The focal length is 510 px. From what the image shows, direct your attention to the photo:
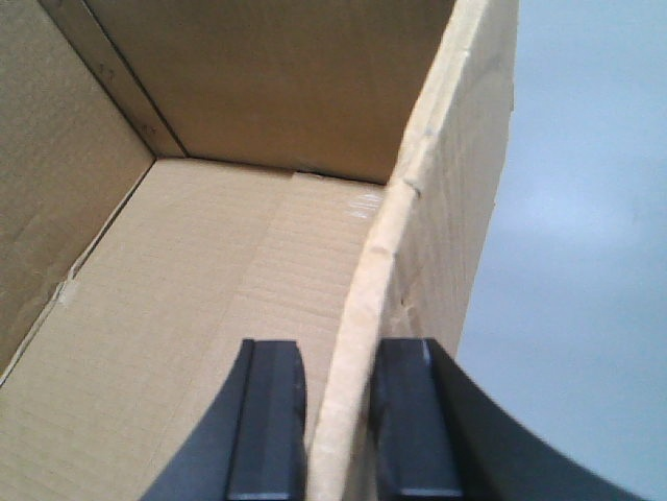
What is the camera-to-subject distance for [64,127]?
354mm

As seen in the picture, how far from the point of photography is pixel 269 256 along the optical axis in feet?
1.123

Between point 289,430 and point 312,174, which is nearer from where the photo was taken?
point 289,430

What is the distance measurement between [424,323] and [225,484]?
92mm

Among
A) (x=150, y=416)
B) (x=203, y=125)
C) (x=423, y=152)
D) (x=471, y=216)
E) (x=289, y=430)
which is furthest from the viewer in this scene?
(x=203, y=125)

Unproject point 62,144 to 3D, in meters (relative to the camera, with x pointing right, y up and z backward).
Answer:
(-0.183, 0.060, -0.354)

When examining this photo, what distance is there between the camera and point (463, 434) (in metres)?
0.075

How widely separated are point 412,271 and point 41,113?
305 mm

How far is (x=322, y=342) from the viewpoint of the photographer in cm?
30.1

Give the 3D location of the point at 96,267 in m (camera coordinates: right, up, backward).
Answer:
(-0.170, -0.025, -0.376)

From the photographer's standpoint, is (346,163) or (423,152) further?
(346,163)

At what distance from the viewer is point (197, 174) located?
1.360 feet

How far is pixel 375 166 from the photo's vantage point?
0.349 metres

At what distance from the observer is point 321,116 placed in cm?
32.6

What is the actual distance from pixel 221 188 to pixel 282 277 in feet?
0.356

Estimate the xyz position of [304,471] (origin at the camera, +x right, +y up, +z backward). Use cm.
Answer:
(-0.4, -3.8, -8.2)

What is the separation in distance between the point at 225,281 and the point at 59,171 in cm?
13.8

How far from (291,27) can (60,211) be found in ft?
0.687

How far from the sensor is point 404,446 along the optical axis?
0.078 m

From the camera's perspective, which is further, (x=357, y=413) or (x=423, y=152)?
(x=423, y=152)

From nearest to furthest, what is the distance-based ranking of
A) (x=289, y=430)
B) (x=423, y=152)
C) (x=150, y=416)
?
(x=289, y=430)
(x=423, y=152)
(x=150, y=416)

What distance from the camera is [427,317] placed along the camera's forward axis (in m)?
0.155

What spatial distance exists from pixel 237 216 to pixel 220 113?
74mm
